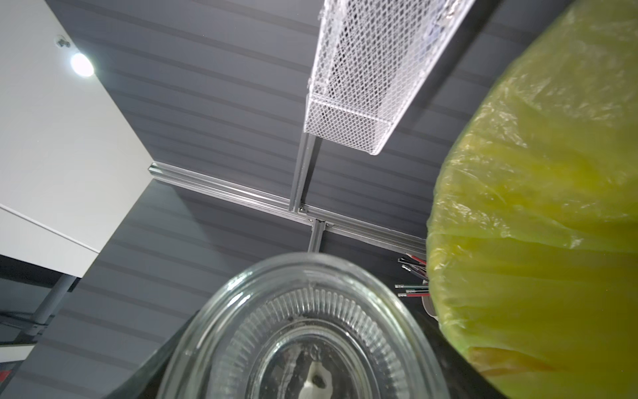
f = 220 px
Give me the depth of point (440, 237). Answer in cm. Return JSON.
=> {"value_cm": 22.9}
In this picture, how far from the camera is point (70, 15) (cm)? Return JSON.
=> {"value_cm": 38.7}
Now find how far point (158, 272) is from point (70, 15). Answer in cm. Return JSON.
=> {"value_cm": 52.2}
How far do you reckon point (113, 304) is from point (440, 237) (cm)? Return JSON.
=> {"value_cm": 71.5}
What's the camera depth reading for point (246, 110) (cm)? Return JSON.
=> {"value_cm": 46.4}
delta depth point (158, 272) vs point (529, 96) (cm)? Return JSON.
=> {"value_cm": 41.0}
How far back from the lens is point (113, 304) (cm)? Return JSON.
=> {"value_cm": 54.2}
